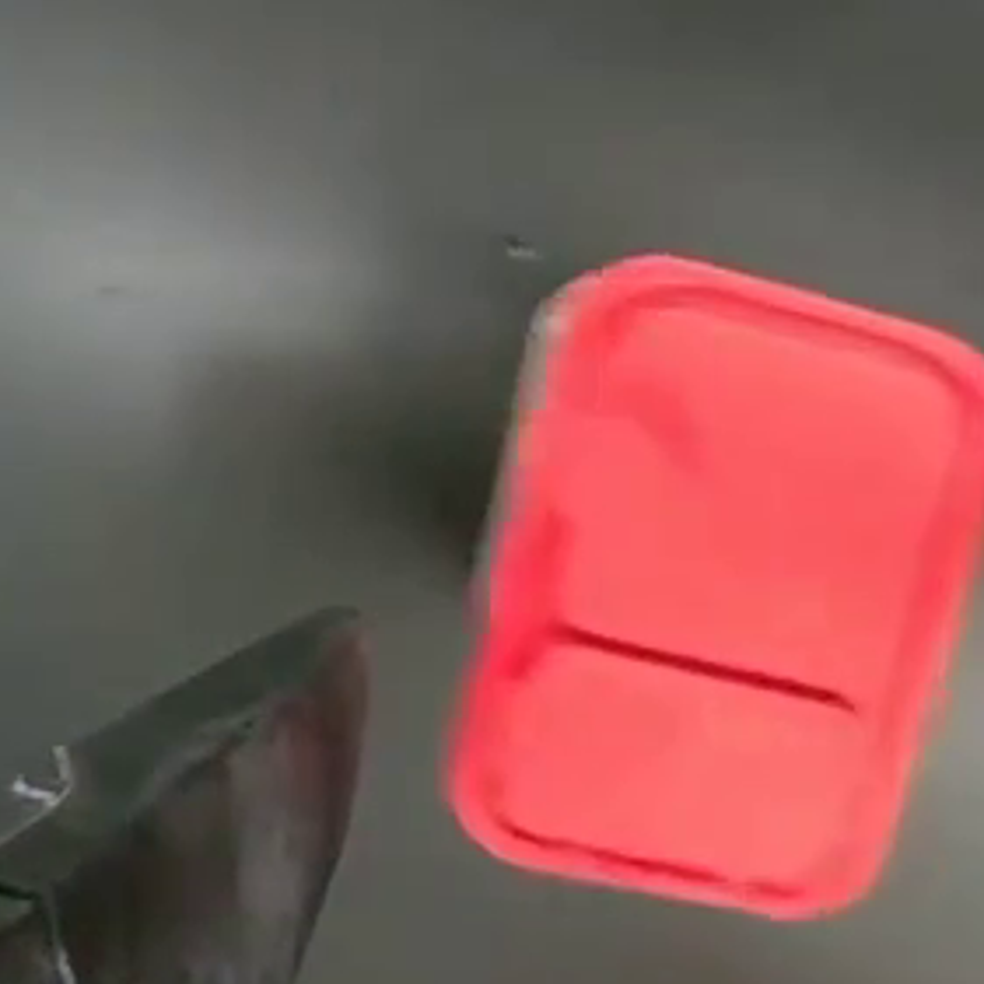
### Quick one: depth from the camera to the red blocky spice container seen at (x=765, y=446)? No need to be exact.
5 in

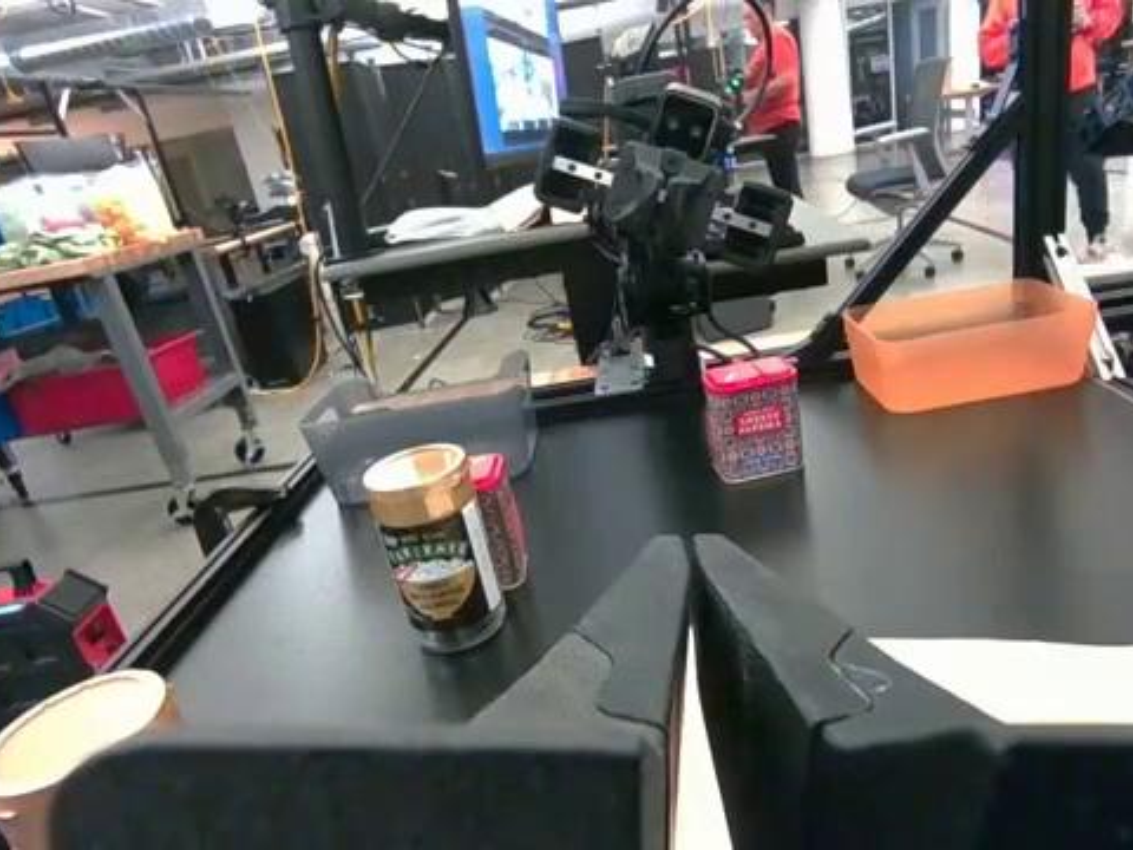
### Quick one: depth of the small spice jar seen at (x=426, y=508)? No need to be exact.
16 in

